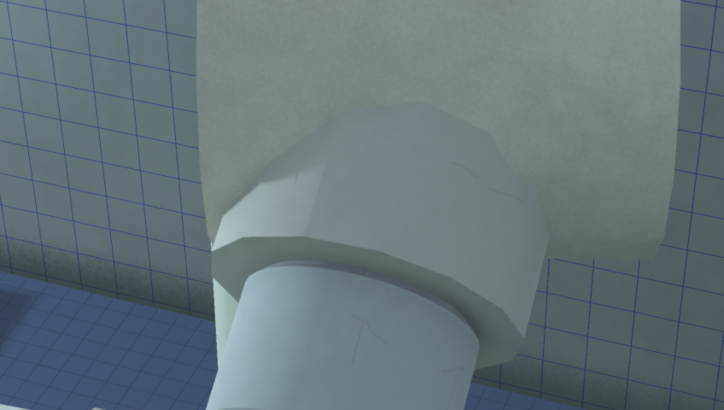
From the look of it, the spot at column 126, row 231 is 55 inches from the camera.
The range from the camera to the spot at column 422, row 328 is 17 inches.
The depth of the spot at column 41, row 196 is 55 inches.
Measured from the camera, the spot at column 681, row 31 is 44 inches away.
